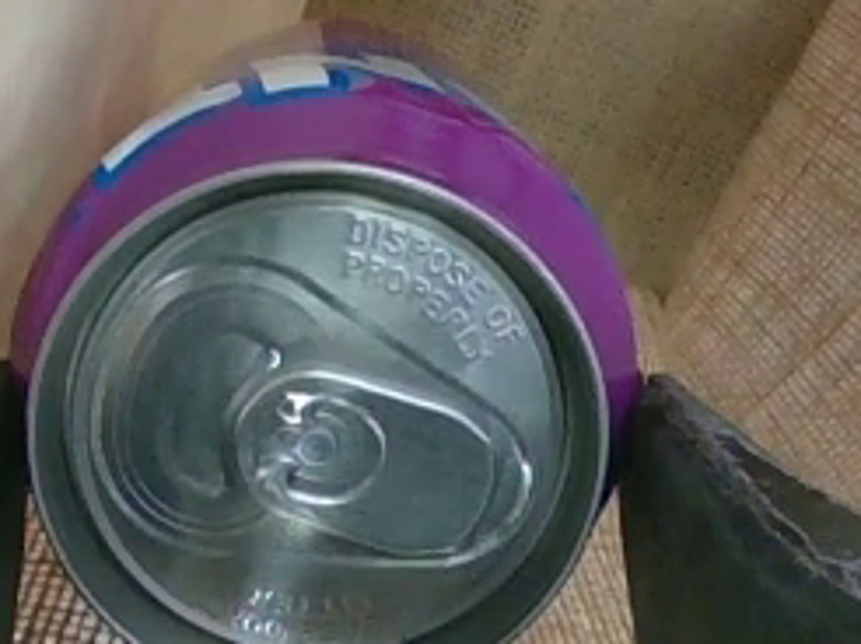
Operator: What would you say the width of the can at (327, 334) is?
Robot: Maybe 6 centimeters.
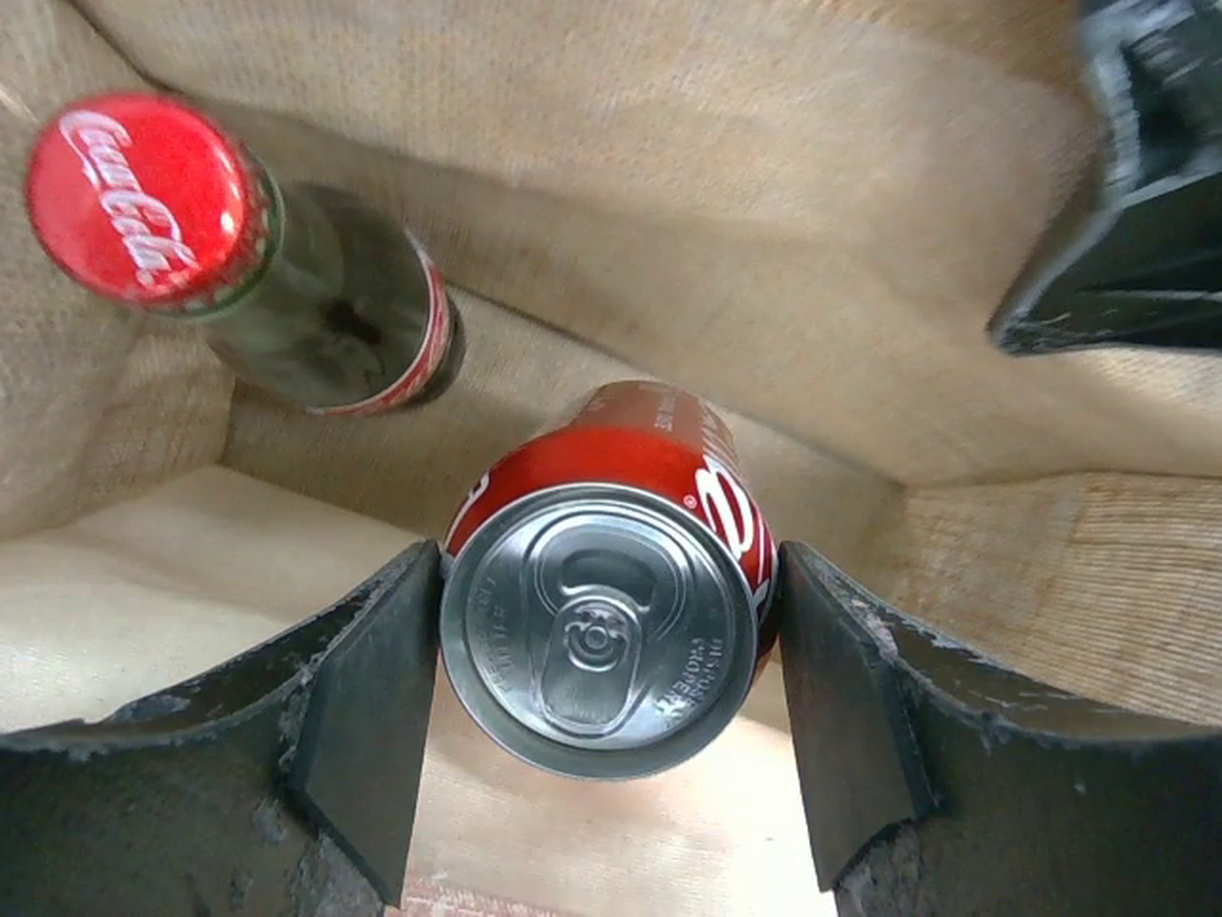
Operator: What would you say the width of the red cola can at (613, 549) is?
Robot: Maybe 6 centimeters.
